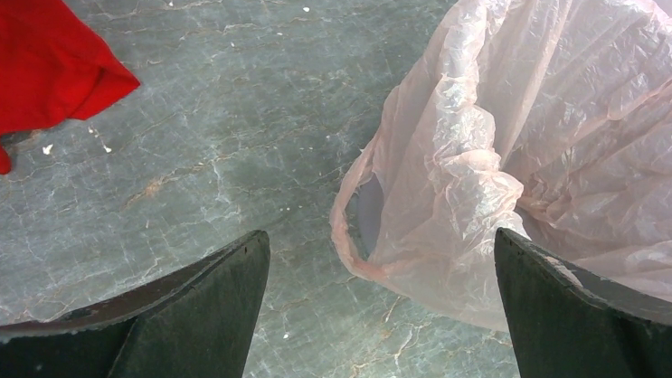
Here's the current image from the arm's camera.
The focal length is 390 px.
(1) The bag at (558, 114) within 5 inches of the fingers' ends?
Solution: No.
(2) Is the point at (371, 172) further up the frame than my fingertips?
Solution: Yes.
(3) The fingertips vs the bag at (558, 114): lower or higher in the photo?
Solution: Lower.
